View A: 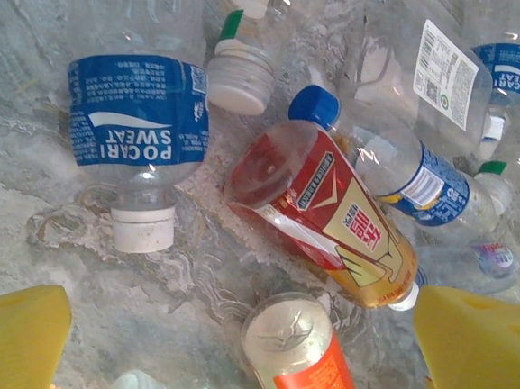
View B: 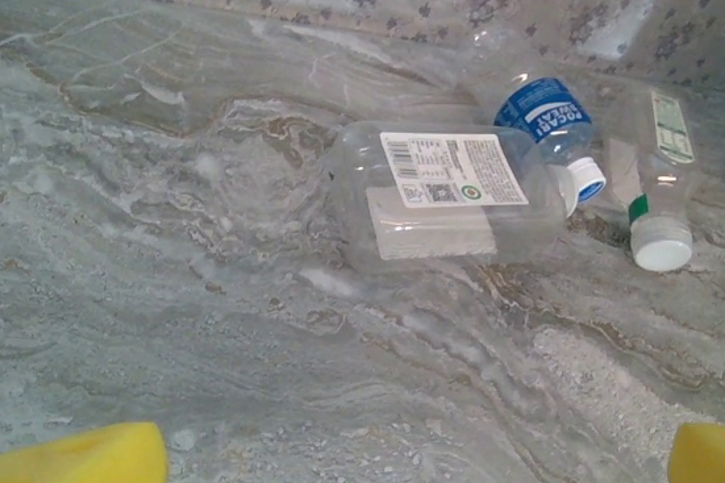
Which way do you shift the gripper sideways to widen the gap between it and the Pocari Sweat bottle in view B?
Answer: left
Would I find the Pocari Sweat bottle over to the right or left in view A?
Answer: left
